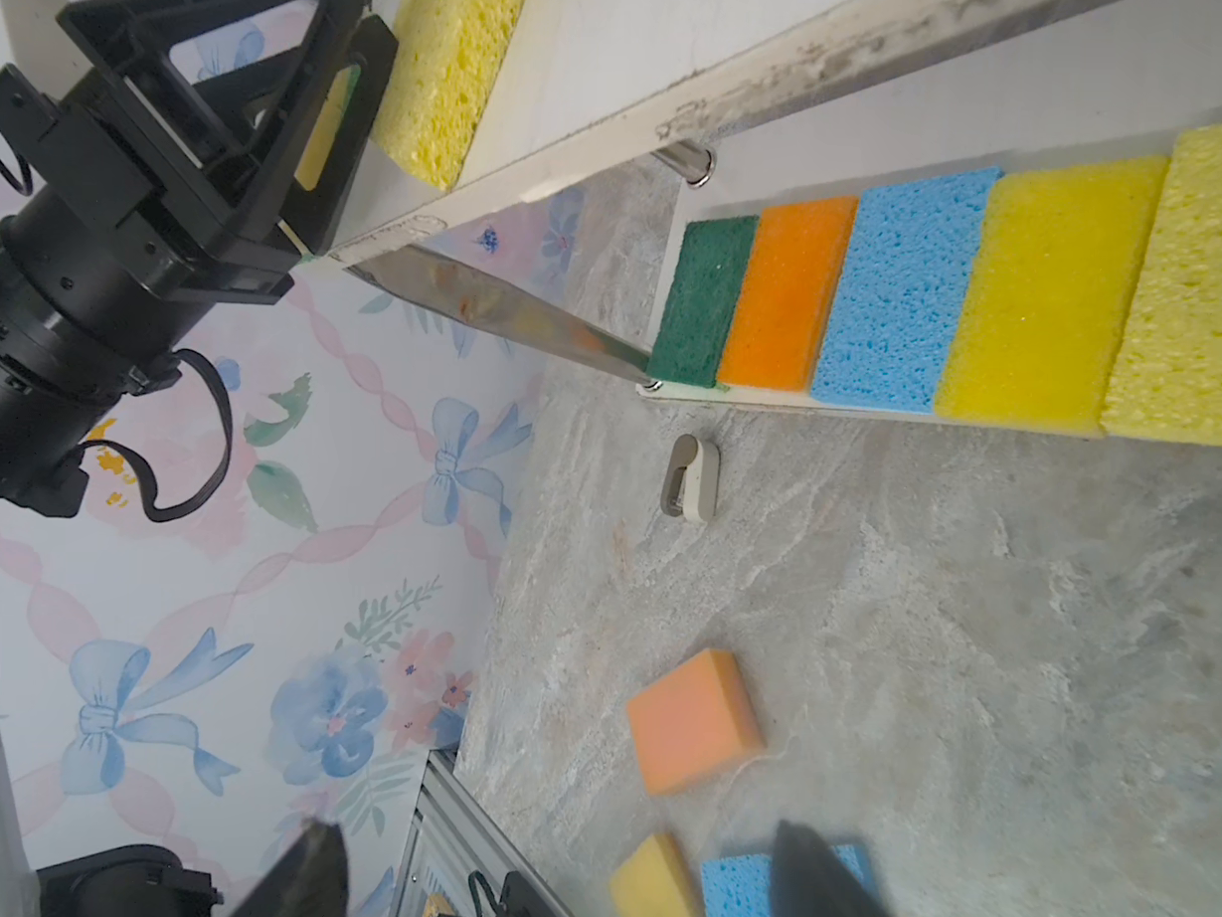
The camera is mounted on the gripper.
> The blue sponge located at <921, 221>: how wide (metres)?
around 0.073 m
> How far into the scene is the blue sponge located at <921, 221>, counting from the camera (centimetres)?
around 37.0 cm
